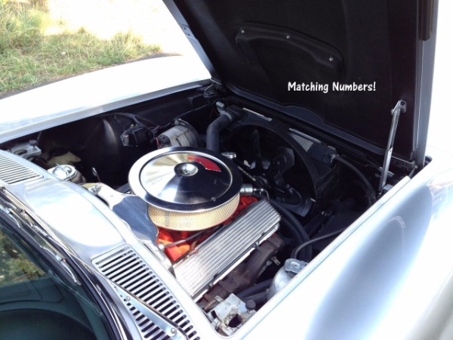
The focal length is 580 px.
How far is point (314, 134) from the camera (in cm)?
231.5
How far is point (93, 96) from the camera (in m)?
2.542
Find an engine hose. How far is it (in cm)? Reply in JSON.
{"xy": [294, 226], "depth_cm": 208.7}
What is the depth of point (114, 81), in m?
2.717
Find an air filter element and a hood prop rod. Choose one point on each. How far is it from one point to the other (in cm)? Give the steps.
Air filter element: pixel (186, 187), depth ≈ 193.5 cm
Hood prop rod: pixel (390, 143), depth ≈ 196.9 cm
Offset in the image plane ≈ 70.7 cm
Depth offset = 196.9 - 193.5 = 3.4 cm
Distance = √(offset in the image plane² + depth offset²) = √(70.7² + 3.4²) = 70.8 cm
